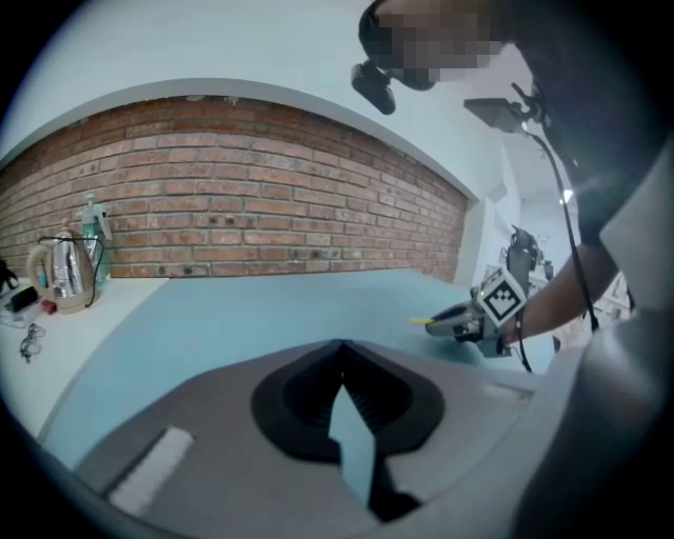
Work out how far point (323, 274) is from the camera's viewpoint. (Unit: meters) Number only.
0.684
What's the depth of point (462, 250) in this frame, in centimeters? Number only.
132.1
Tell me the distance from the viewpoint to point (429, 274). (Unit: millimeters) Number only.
1135
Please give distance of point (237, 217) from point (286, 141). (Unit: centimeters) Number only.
33.1
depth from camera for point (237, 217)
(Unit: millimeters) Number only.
488
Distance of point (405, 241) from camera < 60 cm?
No.
